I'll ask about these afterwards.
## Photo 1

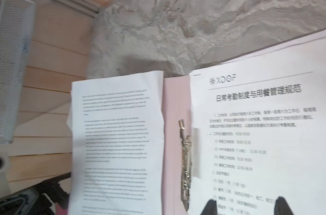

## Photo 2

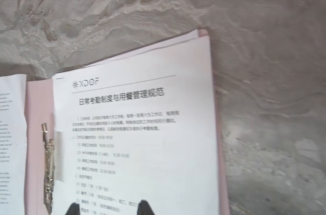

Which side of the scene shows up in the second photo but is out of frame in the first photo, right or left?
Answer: right
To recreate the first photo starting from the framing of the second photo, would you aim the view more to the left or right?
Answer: left
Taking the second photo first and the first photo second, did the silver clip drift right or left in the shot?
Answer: right
